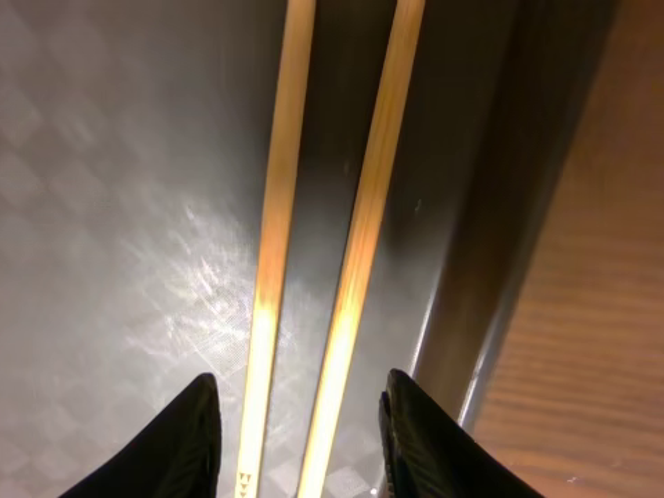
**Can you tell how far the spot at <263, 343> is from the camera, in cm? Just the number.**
13.0

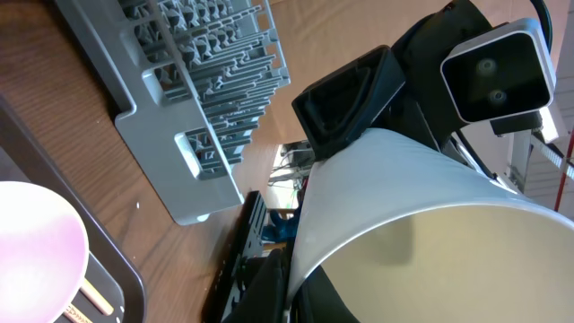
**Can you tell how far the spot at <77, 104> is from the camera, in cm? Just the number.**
27.6

